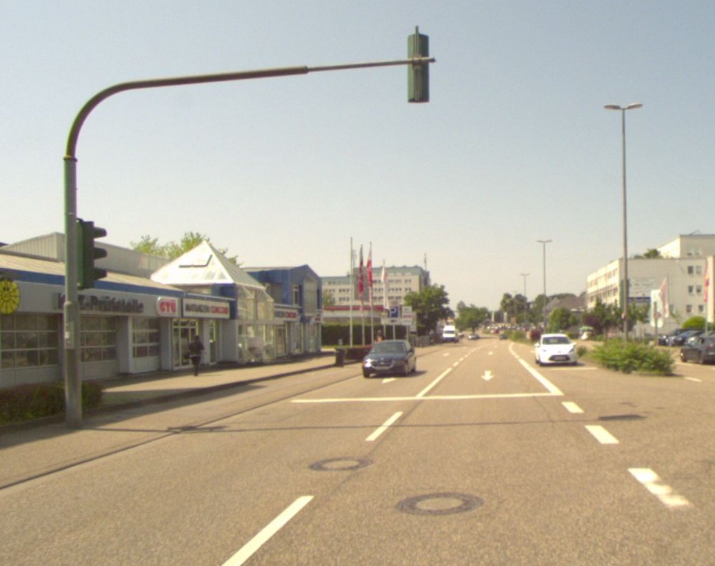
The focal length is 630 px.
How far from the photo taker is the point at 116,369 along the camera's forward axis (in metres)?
27.9

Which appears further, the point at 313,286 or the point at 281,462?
the point at 313,286

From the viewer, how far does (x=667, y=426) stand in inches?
376

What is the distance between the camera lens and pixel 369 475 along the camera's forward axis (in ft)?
24.4

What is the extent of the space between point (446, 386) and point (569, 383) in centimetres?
373

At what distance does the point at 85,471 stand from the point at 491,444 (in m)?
5.42

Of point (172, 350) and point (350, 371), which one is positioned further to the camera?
point (172, 350)

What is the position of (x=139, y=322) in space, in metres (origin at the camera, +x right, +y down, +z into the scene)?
(-9.58, 1.98, 31.93)

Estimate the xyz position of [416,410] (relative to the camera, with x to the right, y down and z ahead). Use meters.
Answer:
(1.43, 2.81, 13.66)

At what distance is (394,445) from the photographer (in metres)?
9.44

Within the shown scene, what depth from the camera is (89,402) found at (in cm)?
1300

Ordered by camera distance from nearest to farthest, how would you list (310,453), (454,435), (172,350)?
(310,453) < (454,435) < (172,350)

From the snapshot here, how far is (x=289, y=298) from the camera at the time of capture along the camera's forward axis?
49.1 meters

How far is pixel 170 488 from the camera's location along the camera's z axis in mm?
7536

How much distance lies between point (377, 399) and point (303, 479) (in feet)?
28.7

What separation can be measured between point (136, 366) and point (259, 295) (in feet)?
41.3

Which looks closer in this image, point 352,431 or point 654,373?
point 352,431

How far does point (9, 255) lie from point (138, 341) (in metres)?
5.97

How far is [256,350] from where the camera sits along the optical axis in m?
37.0

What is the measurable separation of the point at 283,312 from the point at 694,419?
37173mm

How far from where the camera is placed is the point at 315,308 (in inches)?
2098

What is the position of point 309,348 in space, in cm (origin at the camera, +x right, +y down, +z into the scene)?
(-331, 551, 5316)

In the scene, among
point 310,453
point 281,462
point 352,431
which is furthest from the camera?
point 352,431
